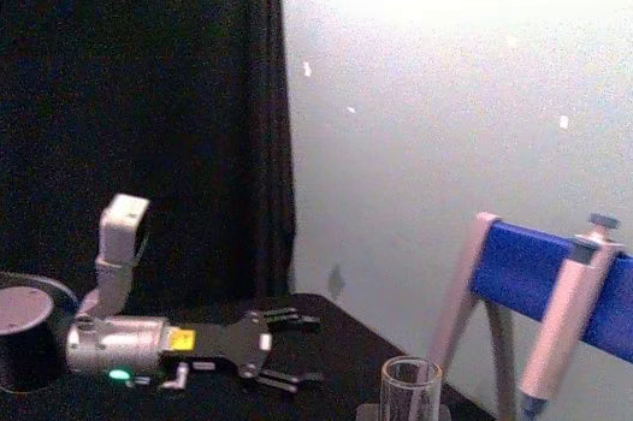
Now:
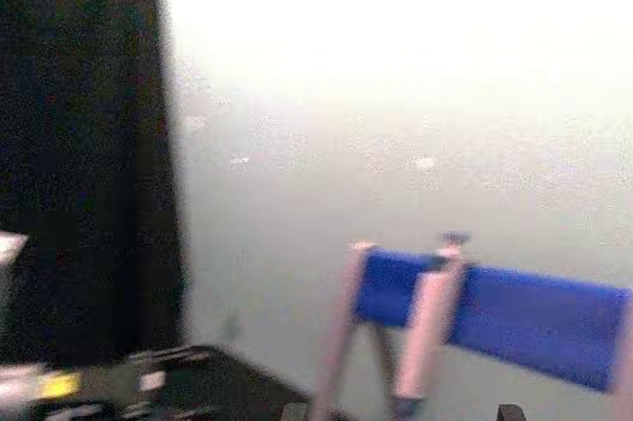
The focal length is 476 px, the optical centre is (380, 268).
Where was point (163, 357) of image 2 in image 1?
[273, 318]
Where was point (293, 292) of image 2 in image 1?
[400, 253]
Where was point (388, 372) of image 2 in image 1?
[499, 348]
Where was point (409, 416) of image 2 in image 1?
[532, 415]
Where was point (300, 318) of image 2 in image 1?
[406, 279]
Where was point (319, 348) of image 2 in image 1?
[424, 312]
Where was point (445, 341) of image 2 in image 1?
[580, 337]
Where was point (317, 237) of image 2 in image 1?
[429, 198]
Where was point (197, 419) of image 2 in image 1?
[308, 385]
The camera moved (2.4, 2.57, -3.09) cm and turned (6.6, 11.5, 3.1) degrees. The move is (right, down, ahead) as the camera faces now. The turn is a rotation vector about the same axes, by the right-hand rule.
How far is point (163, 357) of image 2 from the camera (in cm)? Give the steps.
Same point in image 1: (273, 318)
Lens distortion: small
Without the rotation = (273, 318) rotated by (-6.6, -11.5, -3.1) degrees = (168, 389)
Disparity in y = 389 - 357 = 32 px
Pixels from centre = 389 - 268 = 121 px
Depth = (focal length * move down - pixels from centre * move ahead) / disparity = (476 * 2.57 - 121 * (-3.09)) / 32 = (1223.32 - (-373.89)) / 32 = 1597.21 / 32 = 49.9 cm
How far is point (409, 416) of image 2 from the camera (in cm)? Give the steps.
Same point in image 1: (532, 415)
Lens distortion: small
Without the rotation = (532, 415) rotated by (-6.6, -11.5, -3.1) degrees = (445, 463)
Disparity in y = 463 - 416 = 47 px
Pixels from centre = 463 - 268 = 195 px
Depth = (focal length * move down - pixels from centre * move ahead) / disparity = (476 * 2.57 - 195 * (-3.09)) / 47 = (1223.32 - (-602.55)) / 47 = 1825.87 / 47 = 38.8 cm
